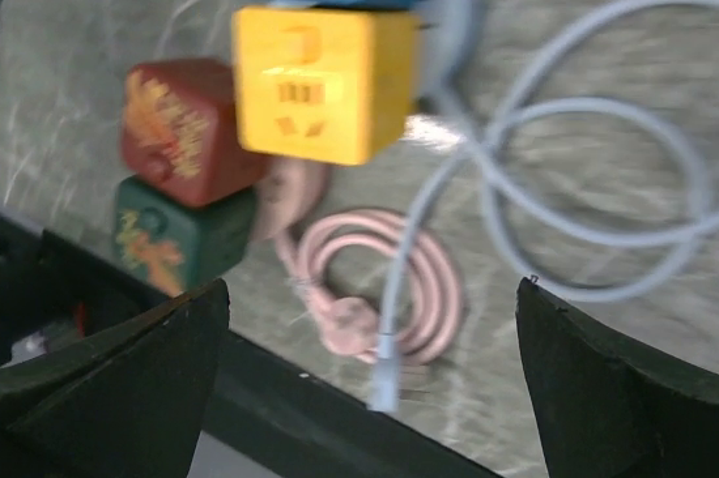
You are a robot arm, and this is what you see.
Range to the cube seen at (327, 76) in cm? Just the number.

20.0

How wide is the cube seen at (327, 76), so I know how far to open the claw in cm? Just the number.

7.6

